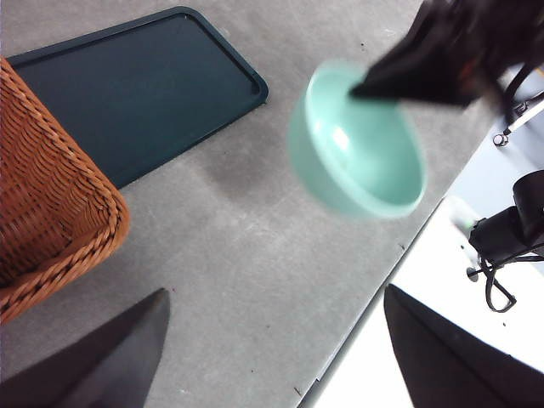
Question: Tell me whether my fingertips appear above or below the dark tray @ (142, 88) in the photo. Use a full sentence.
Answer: In the photo, the fingertips are below the dark tray @ (142, 88).

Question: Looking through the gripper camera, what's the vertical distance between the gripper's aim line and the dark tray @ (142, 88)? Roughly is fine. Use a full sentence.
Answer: Seen from the wrist camera, the dark tray @ (142, 88) sits off the gripper axis vertically, at 4 centimeters up.

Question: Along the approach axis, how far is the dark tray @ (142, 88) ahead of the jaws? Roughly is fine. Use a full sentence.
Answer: In the gripper's forward direction, the gap from the tips to the dark tray @ (142, 88) measures 33 centimeters.

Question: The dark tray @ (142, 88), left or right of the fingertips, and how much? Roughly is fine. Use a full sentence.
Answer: The horizontal offset in the image from the tool tip to the dark tray @ (142, 88) is 15 centimeters left.

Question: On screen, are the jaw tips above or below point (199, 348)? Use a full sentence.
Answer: In the photo, the jaw tips are above point (199, 348).

